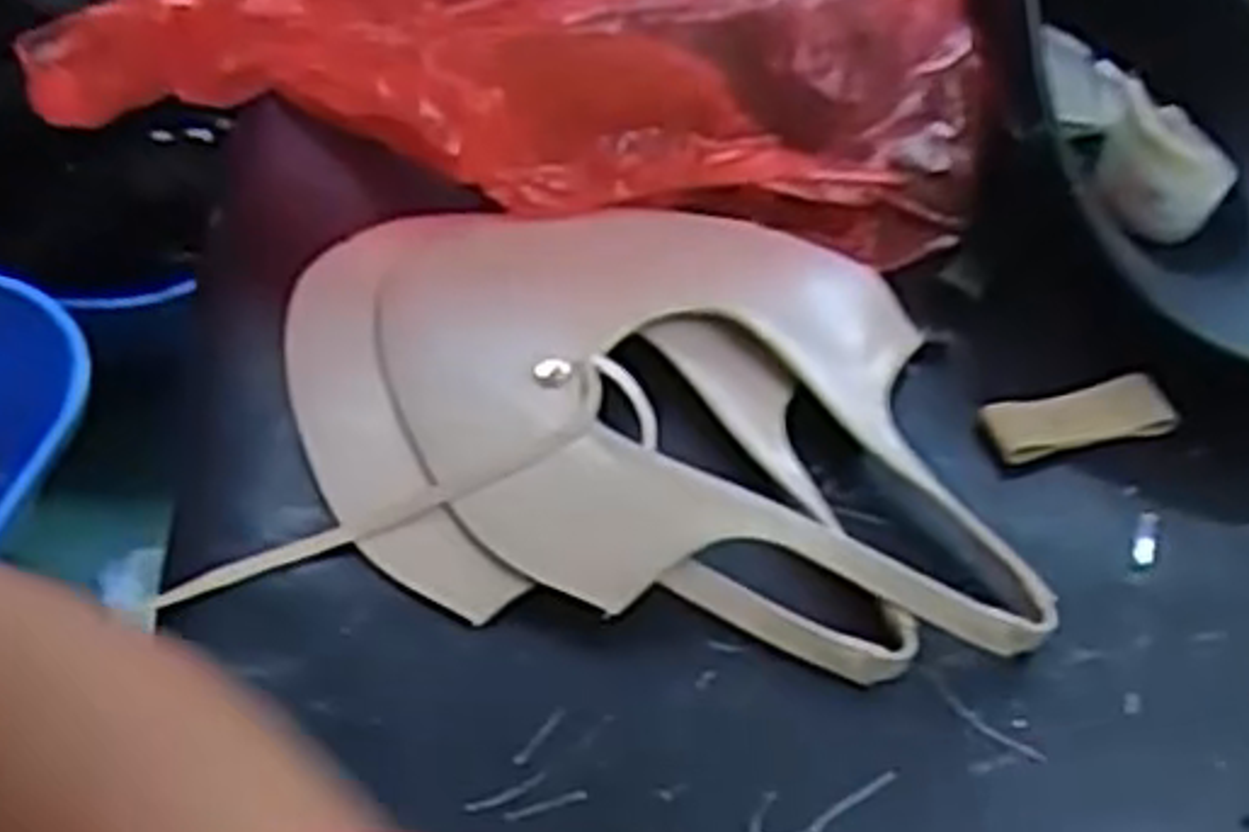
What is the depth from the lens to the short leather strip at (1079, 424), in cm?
48.9
